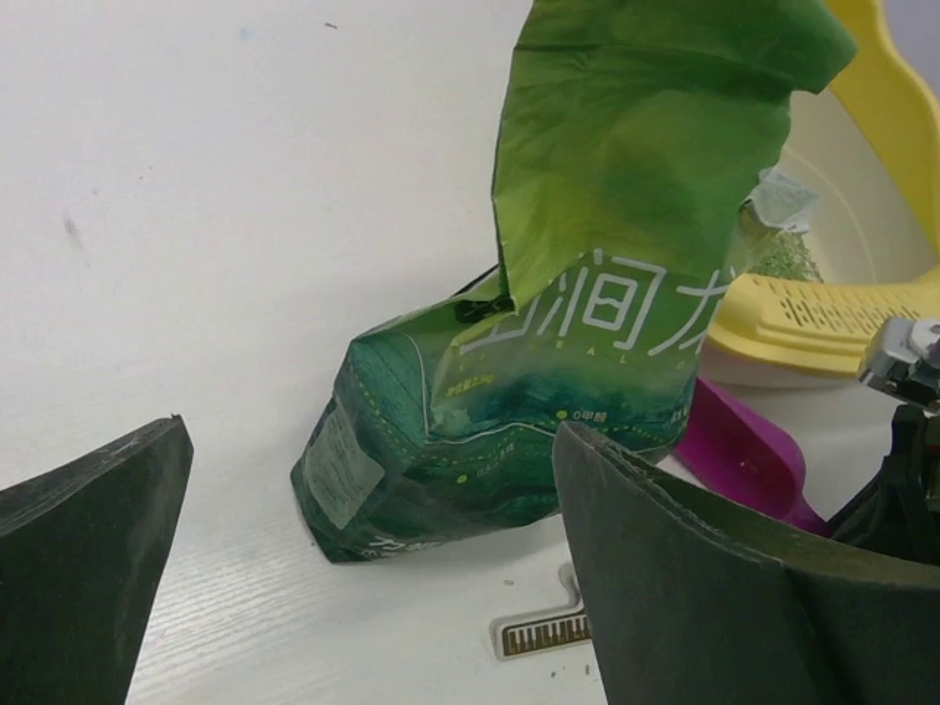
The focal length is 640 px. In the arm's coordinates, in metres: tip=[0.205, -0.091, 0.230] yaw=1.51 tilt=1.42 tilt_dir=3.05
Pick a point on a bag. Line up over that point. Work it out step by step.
Bag: pixel (646, 121)
Spot straight below the gripper: (289, 597)
Error right in the picture ≈ 0.087 m
Error up in the picture ≈ 0.116 m
Picture right, in the arm's axes = (cos(yaw), sin(yaw)) = (cos(1.51), sin(1.51)) = (0.061, 0.998)
Picture up, in the arm's axes = (-sin(yaw), cos(yaw)) = (-0.998, 0.061)
Move = error right * picture right + error up * picture up = 0.087 * (0.061, 0.998) + 0.116 * (-0.998, 0.061) = (-0.110, 0.094) m
Goal = tip + move = (0.205, -0.091) + (-0.110, 0.094) = (0.095, 0.003) m
Distance to move = sqrt((-0.110)^2 + 0.094^2) = 0.145 m
Lined up to begin with (within 0.02 m)? 0.145 >= 0.02, so no
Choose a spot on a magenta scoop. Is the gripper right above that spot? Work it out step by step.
Magenta scoop: pixel (736, 451)
Spot straight below the gripper: (289, 597)
Error right in the picture ≈ 0.266 m
Error up in the picture ≈ 0.091 m
Picture right, in the arm's axes = (cos(yaw), sin(yaw)) = (cos(1.51), sin(1.51)) = (0.061, 0.998)
Picture up, in the arm's axes = (-sin(yaw), cos(yaw)) = (-0.998, 0.061)
Move = error right * picture right + error up * picture up = 0.266 * (0.061, 0.998) + 0.091 * (-0.998, 0.061) = (-0.075, 0.271) m
Goal = tip + move = (0.205, -0.091) + (-0.075, 0.271) = (0.130, 0.180) m
Distance to move = sqrt((-0.075)^2 + 0.271^2) = 0.281 m
Lined up (within 0.02 m)? 0.281 >= 0.02, so no
